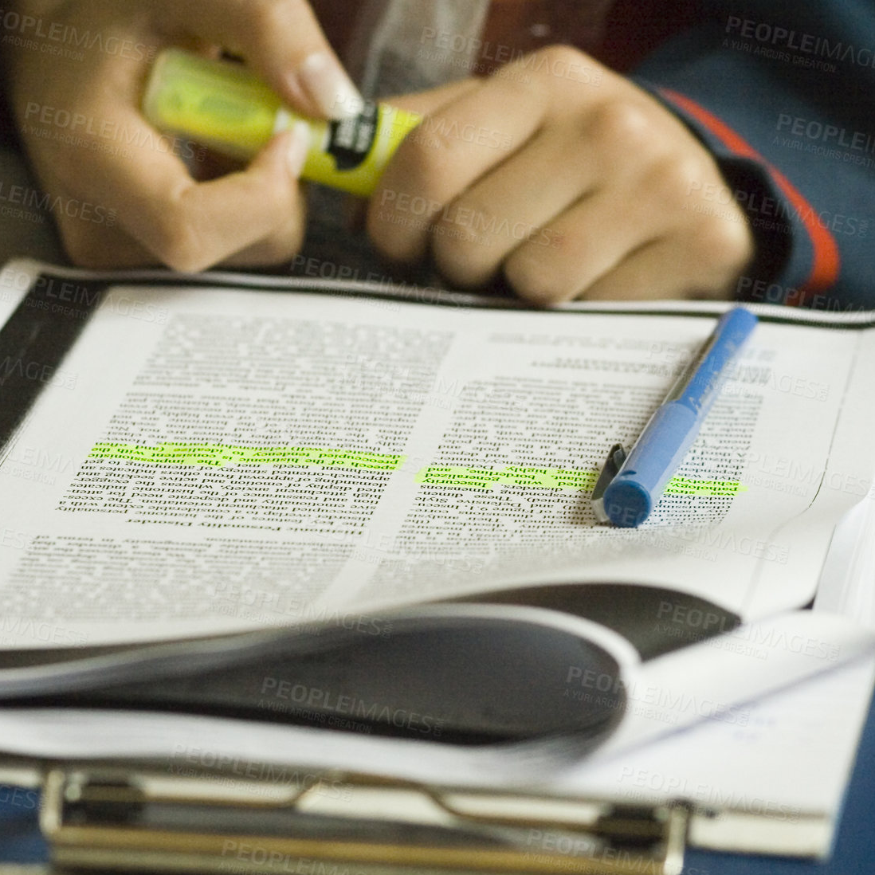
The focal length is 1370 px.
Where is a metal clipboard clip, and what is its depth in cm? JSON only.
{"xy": [362, 833], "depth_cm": 25.6}
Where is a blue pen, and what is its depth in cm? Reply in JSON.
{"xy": [668, 429], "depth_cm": 32.8}
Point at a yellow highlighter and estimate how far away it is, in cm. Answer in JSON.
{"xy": [264, 115], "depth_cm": 39.5}
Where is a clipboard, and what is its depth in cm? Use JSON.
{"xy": [501, 829], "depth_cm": 25.5}
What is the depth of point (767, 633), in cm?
26.8
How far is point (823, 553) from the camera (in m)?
0.29
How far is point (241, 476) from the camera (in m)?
0.33
